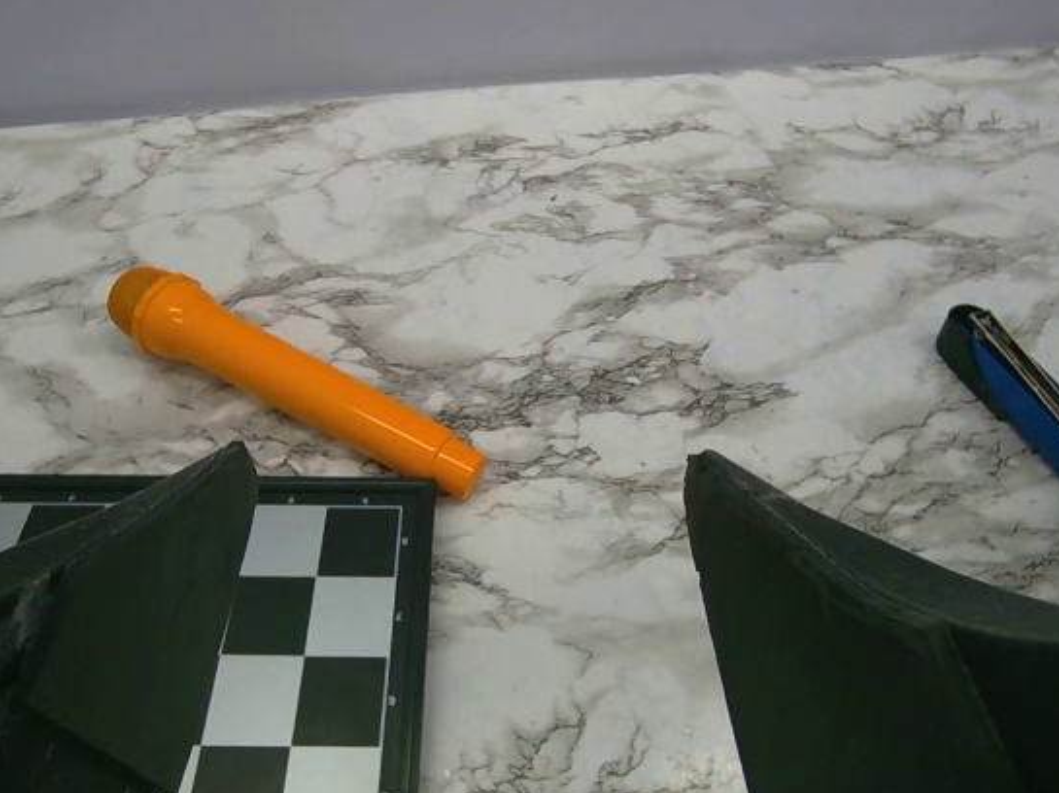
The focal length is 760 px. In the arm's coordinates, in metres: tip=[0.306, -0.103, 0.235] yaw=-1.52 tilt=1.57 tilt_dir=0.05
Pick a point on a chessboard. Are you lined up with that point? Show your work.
Chessboard: at (309, 745)
Going straight down, the gripper lands at: (477, 755)
Error right in the image ~ -0.066 m
Error up in the image ~ -0.002 m
Image right, in the arm's axes = (cos(yaw), sin(yaw)) = (cos(-1.52), sin(-1.52)) = (0.051, -0.999)
Image up, in the arm's axes = (-sin(yaw), cos(yaw)) = (0.999, 0.051)
Move = error right * image right + error up * image up = -0.066 * (0.051, -0.999) + (-0.002) * (0.999, 0.051) = (-0.005, 0.066) m
Target = tip + move = (0.306, -0.103) + (-0.005, 0.066) = (0.301, -0.037) m
Length of the move = sqrt((-0.005)**2 + 0.066**2) = 0.066 m
Lined up (within 0.02 m)? 0.066 >= 0.02, so no
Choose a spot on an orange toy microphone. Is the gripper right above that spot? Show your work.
Orange toy microphone: at (164, 308)
Going straight down, the gripper lands at: (477, 755)
Error right in the image ~ -0.174 m
Error up in the image ~ 0.209 m
Image right, in the arm's axes = (cos(yaw), sin(yaw)) = (cos(-1.52), sin(-1.52)) = (0.051, -0.999)
Image up, in the arm's axes = (-sin(yaw), cos(yaw)) = (0.999, 0.051)
Move = error right * image right + error up * image up = -0.174 * (0.051, -0.999) + 0.209 * (0.999, 0.051) = (0.200, 0.184) m
Target = tip + move = (0.306, -0.103) + (0.200, 0.184) = (0.506, 0.081) m
Length of the move = sqrt(0.200**2 + 0.184**2) = 0.272 m
Lined up (within 0.02 m)? 0.272 >= 0.02, so no
